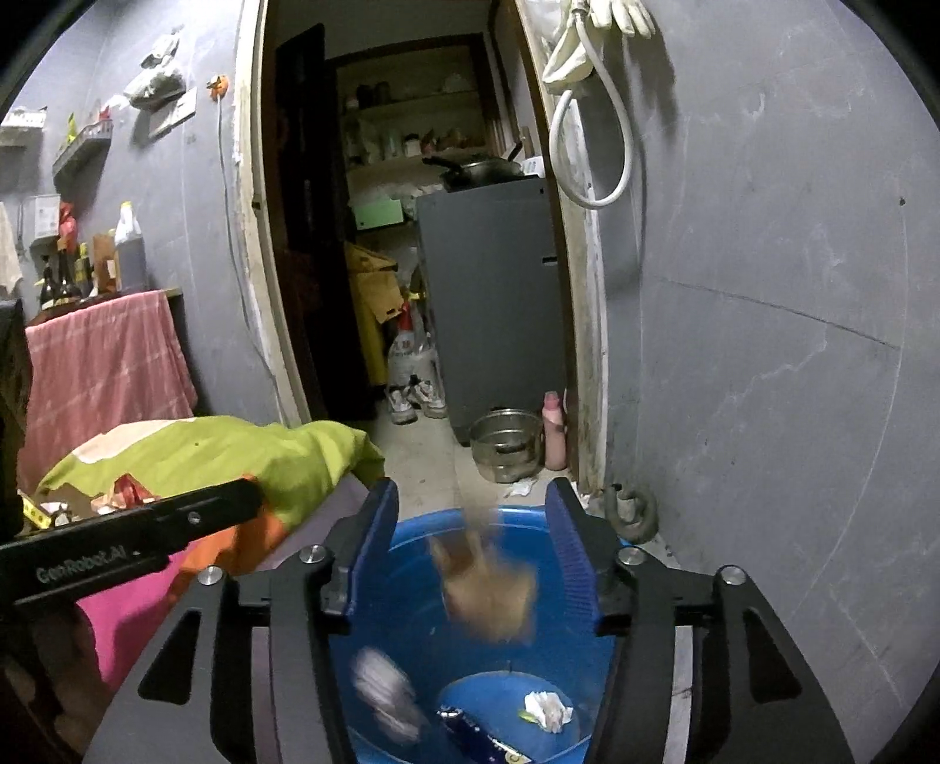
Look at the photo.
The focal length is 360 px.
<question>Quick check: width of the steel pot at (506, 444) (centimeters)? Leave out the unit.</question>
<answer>21.4</answer>
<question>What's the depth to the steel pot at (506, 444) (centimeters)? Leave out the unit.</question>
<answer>98.4</answer>
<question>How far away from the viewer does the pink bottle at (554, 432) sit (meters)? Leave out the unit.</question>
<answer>1.006</answer>
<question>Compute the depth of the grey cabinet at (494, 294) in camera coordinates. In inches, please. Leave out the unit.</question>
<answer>42.1</answer>
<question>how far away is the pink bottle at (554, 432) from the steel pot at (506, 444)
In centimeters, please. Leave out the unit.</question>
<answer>14.6</answer>
